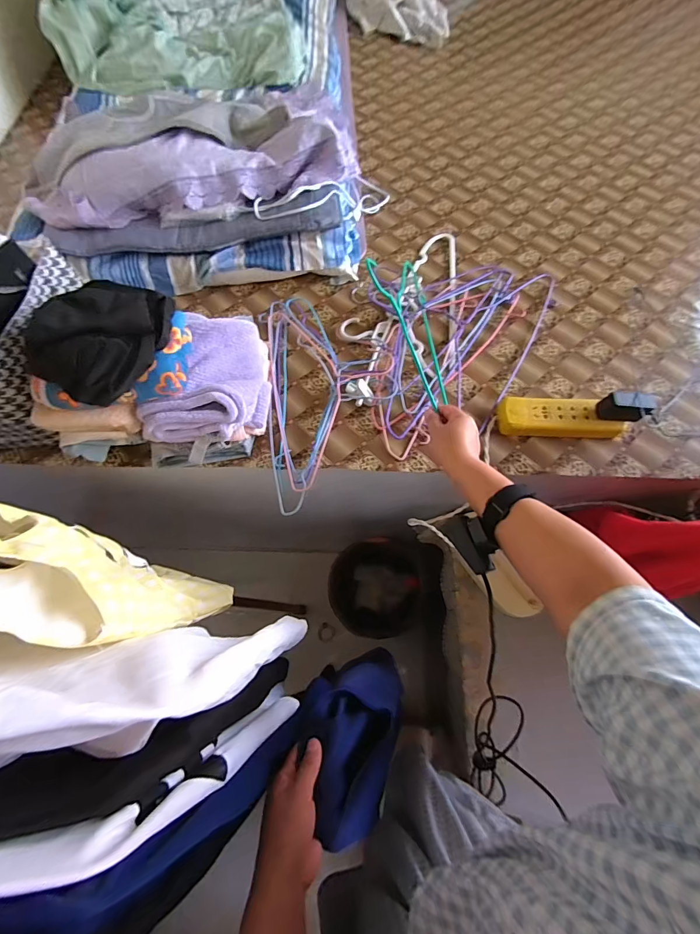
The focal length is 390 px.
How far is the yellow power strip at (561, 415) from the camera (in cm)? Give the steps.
Edge pixels: (496, 421), (627, 425)
True size ≈ 22.0 cm
Size in the image = √((627 - 496)² + (425 - 421)²) = 131 px
Distance = focal length × true size / size in the image = 390 × 22.0 / 131 = 65.5 cm
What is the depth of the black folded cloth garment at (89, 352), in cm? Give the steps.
Edge pixels: (23, 333), (170, 333)
True size ≈ 20.5 cm
Size in the image = 170 - 23 = 147 px
Distance = focal length × true size / size in the image = 390 × 20.5 / 147 = 54.4 cm
